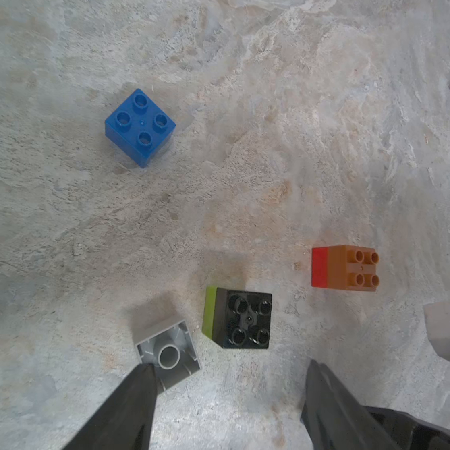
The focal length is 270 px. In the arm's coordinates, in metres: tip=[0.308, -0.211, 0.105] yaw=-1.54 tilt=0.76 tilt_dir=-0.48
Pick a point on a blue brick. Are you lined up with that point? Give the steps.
Blue brick: at (139, 128)
Spot straight below the gripper: (181, 333)
Error right in the image ≈ -0.029 m
Error up in the image ≈ 0.114 m
Image right, in the arm's axes = (cos(yaw), sin(yaw)) = (cos(-1.54), sin(-1.54)) = (0.031, -1.000)
Image up, in the arm's axes = (-sin(yaw), cos(yaw)) = (1.000, 0.031)
Move = error right × image right + error up × image up = -0.029 × (0.031, -1.000) + 0.114 × (1.000, 0.031) = (0.113, 0.033) m
Target = tip + move = (0.308, -0.211) + (0.113, 0.033) = (0.421, -0.178) m
Length of the move = √(0.113² + 0.033²) = 0.118 m
Lined up (within 0.02 m)? 0.118 ≥ 0.02, so no
